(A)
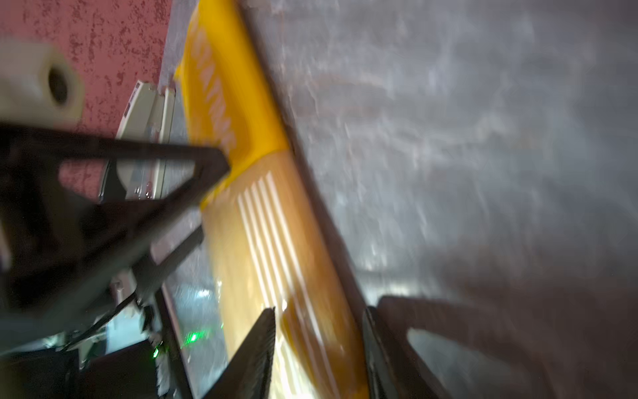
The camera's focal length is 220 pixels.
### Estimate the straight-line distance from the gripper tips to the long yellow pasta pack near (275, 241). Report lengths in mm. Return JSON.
{"answer_mm": 37}

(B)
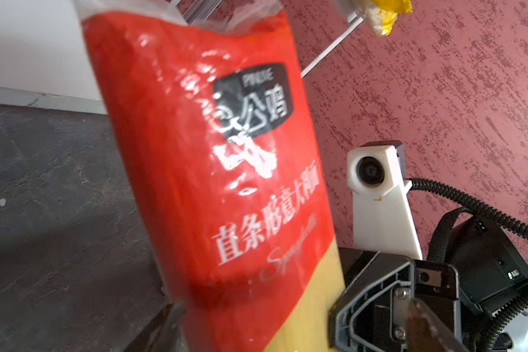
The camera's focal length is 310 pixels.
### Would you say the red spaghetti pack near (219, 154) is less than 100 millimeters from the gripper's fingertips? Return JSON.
{"answer": true}

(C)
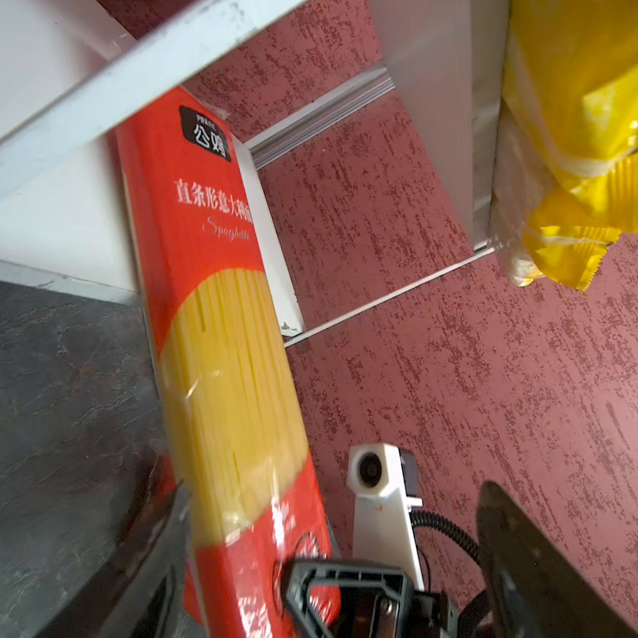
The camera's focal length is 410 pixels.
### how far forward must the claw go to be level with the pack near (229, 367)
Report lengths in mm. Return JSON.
{"answer_mm": 102}

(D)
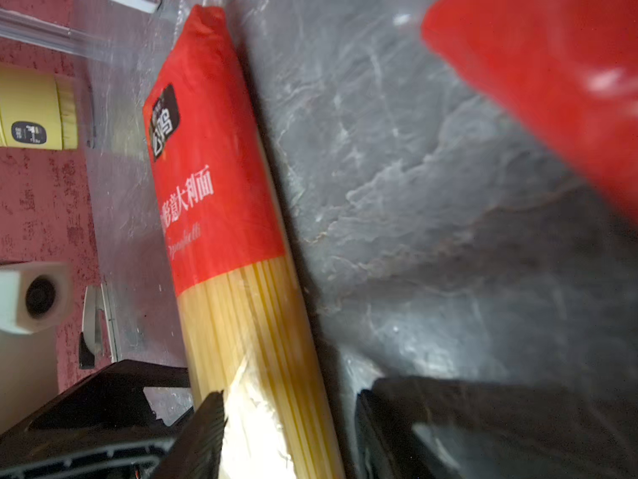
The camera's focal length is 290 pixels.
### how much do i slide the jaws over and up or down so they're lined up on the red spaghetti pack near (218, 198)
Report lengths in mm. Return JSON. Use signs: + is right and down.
{"right_mm": -24, "down_mm": -53}

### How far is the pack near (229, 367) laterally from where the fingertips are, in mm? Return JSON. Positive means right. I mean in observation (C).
{"right_mm": -51}

